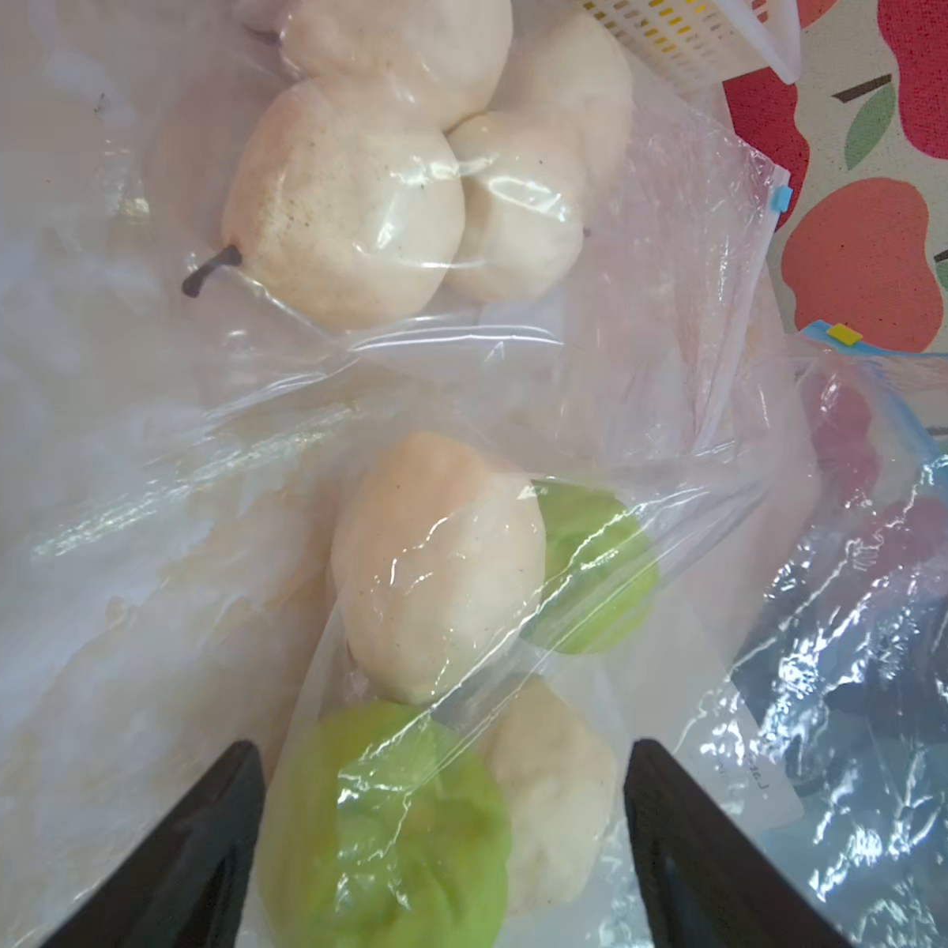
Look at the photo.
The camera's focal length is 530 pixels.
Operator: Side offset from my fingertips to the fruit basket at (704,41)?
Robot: Roughly 13.8 cm right for the fruit basket at (704,41).
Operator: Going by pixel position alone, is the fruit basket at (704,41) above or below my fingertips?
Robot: In the image, the fruit basket at (704,41) is above the fingertips.
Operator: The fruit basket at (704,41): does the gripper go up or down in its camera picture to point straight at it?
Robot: The answer is up.
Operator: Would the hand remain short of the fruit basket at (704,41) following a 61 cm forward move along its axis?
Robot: no
